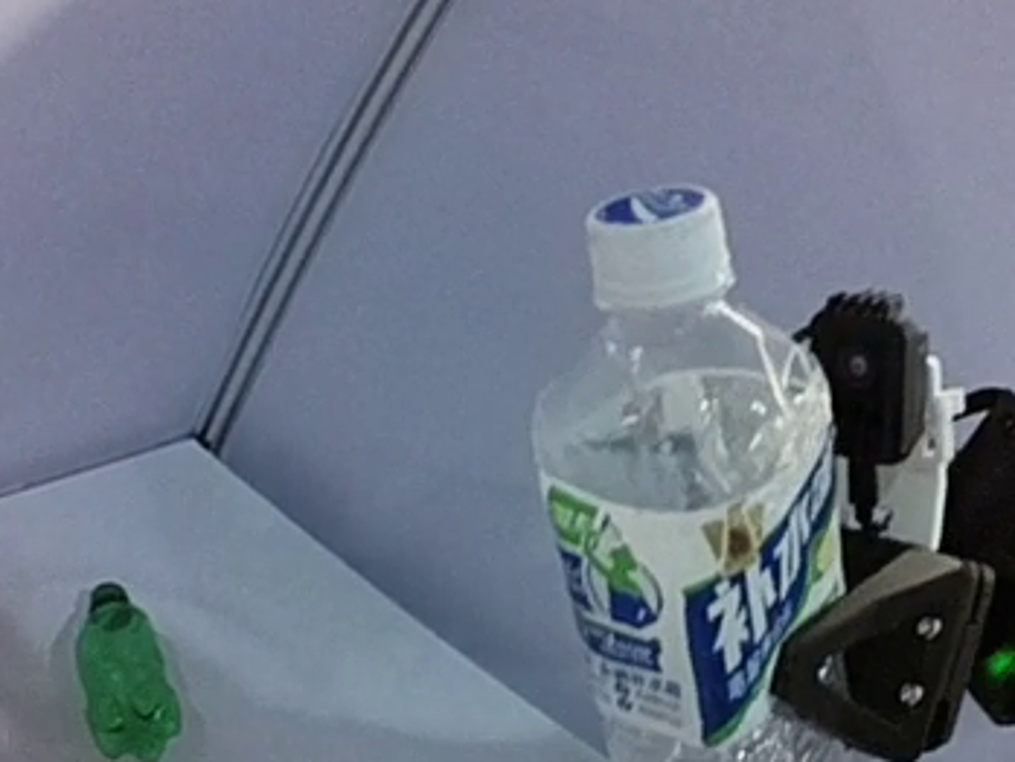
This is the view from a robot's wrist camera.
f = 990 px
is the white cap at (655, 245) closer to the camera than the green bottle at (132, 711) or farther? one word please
Closer
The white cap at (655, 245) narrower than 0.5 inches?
No
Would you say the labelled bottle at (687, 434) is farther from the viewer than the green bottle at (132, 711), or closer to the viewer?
Closer
